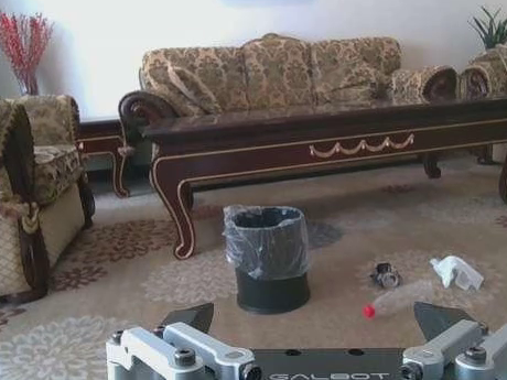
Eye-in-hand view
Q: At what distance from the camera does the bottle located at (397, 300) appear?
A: 121.1 cm.
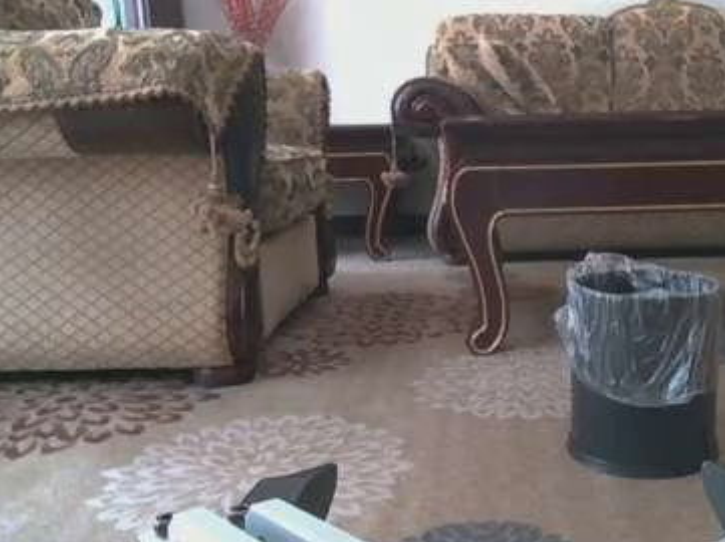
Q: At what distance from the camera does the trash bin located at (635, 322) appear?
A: 105.9 cm.
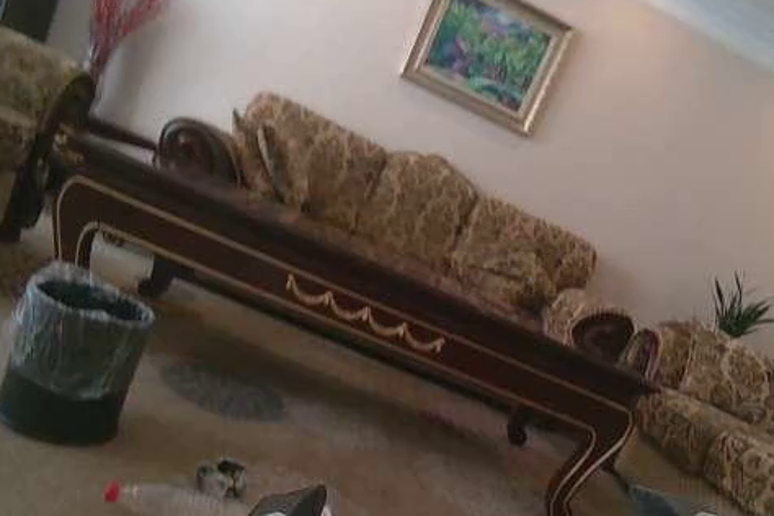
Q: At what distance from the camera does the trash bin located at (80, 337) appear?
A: 113.5 cm.
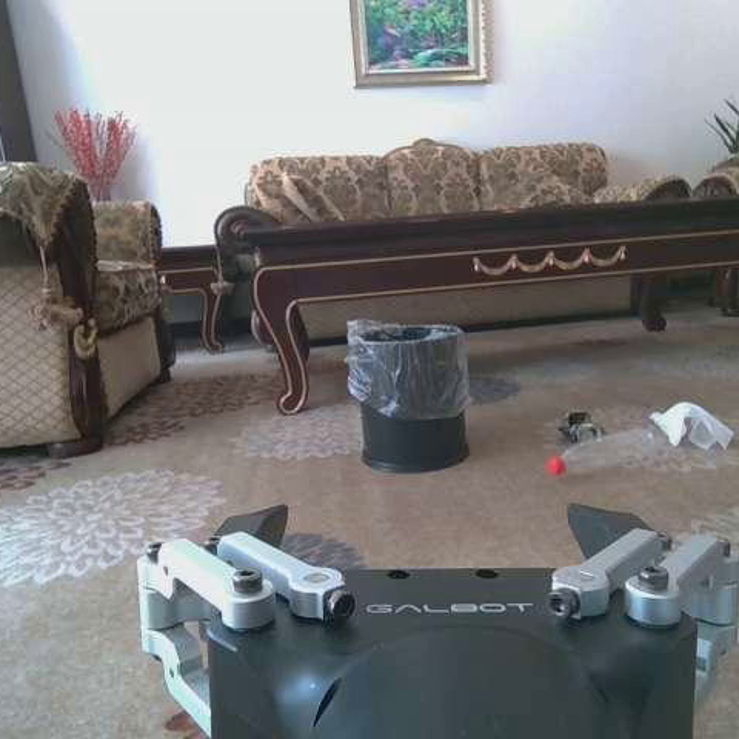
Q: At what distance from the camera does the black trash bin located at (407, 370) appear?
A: 113.4 cm.
